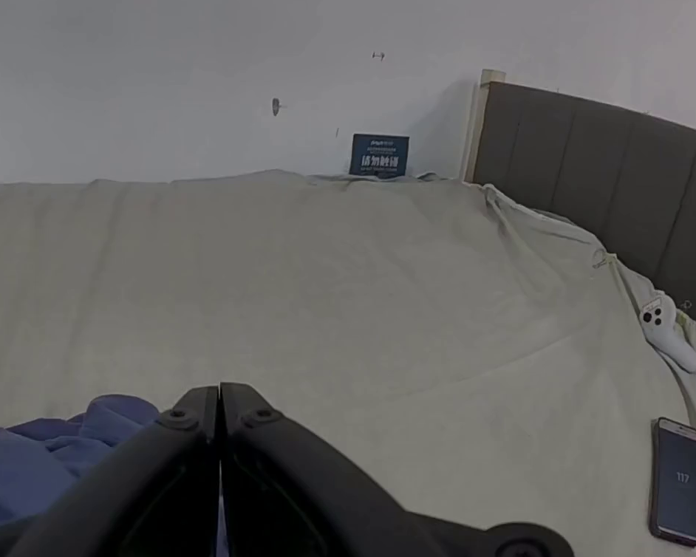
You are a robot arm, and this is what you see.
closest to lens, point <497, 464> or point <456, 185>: point <497, 464>
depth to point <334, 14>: 899 mm
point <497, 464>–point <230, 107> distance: 900 mm
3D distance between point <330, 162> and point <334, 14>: 386 mm
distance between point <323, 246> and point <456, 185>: 550 mm
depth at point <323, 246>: 658 mm
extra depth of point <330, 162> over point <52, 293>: 670 mm
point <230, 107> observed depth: 913 mm
